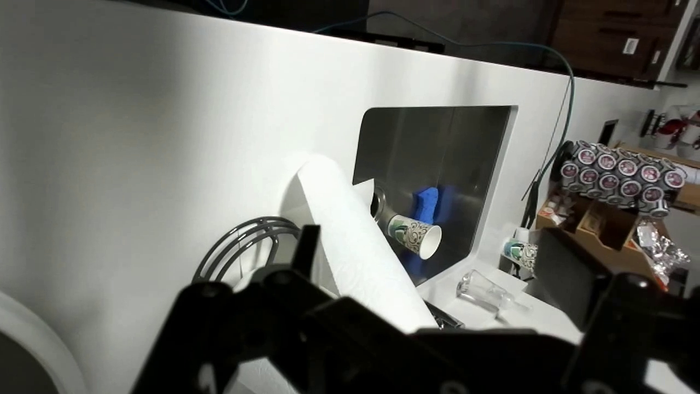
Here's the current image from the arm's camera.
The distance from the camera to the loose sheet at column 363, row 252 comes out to 40 cm.
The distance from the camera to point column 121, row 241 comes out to 36 cm.
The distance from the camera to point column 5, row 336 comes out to 29 cm.
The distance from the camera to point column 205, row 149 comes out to 39 cm.
